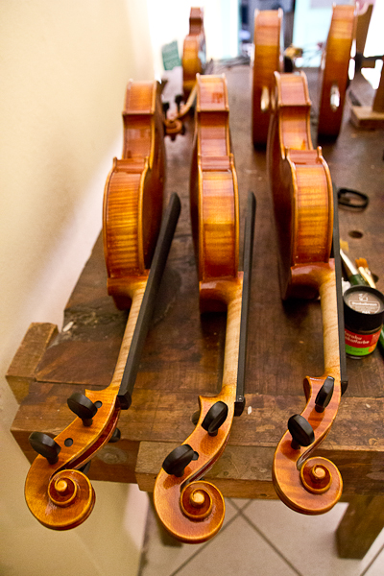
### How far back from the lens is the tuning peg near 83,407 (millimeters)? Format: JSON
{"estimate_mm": 439}

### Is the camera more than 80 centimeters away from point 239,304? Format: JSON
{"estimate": false}

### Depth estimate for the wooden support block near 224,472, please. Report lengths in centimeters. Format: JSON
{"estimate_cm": 51.5}

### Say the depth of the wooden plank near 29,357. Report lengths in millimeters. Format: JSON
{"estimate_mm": 605}

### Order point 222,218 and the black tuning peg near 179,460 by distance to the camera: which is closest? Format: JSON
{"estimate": "black tuning peg near 179,460"}

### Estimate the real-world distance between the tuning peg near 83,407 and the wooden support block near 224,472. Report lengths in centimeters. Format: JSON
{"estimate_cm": 15.7}

